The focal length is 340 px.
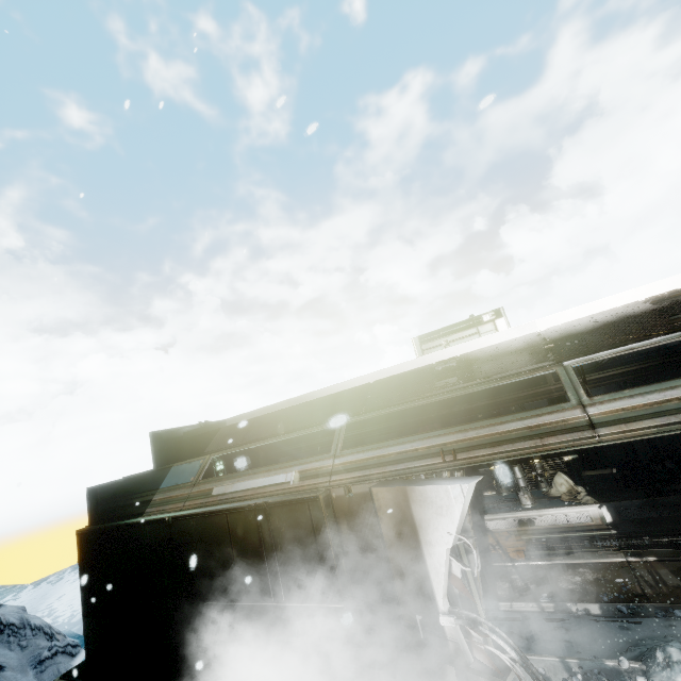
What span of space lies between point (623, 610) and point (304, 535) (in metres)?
5.28

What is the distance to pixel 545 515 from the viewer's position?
907cm

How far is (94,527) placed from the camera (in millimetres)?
7887

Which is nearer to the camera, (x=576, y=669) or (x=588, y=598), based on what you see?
(x=576, y=669)

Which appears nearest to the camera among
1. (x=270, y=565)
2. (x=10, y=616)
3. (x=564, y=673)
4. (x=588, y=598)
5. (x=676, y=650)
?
(x=676, y=650)

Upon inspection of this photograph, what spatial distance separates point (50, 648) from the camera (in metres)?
9.79

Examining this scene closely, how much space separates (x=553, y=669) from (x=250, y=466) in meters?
10.9

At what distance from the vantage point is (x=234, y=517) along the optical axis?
5.80 metres

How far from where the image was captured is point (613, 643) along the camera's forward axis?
194 inches

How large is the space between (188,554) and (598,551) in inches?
331

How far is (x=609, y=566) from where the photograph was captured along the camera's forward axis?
6.79 meters

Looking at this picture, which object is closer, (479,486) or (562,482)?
(562,482)

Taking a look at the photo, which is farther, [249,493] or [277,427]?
[277,427]

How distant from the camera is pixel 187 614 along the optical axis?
6172 millimetres

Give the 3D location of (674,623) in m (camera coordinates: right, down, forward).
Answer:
(4.86, 4.12, 4.96)

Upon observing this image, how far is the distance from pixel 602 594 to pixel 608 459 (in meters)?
5.23

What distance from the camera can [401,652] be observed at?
4.50 m

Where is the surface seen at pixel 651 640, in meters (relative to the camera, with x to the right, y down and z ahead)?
(4.28, 4.12, 4.69)

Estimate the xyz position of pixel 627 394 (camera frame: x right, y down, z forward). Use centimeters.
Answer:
(331, 62, 394)

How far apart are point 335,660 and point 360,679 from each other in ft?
1.27

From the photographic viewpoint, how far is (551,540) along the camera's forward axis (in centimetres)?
840

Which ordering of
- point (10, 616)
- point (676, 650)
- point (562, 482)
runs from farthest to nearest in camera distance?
point (10, 616) → point (562, 482) → point (676, 650)

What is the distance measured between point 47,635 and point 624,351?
17.0 meters
